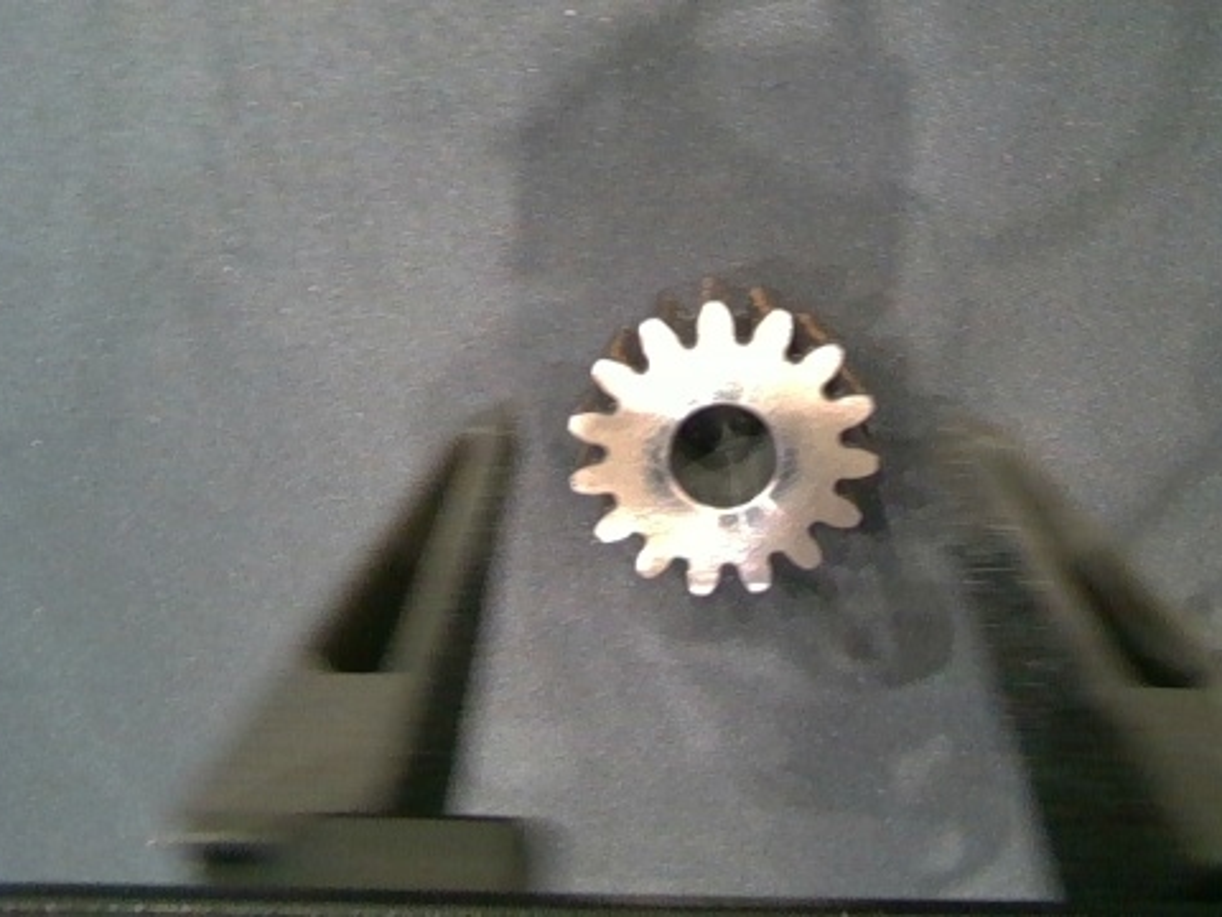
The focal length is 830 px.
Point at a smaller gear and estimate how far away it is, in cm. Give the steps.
Location: (726, 469)
Endpoints: (660, 320), (775, 550)
Size in pixels = √((775 − 660)² + (550 − 320)²) = 257 px
Physical size ≈ 3.8 cm
Distance = focal length × physical size / size in pixels = 830 × 3.8 / 257 = 12.3 cm
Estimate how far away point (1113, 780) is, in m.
0.07
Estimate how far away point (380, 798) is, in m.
0.07
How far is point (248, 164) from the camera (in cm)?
12.8
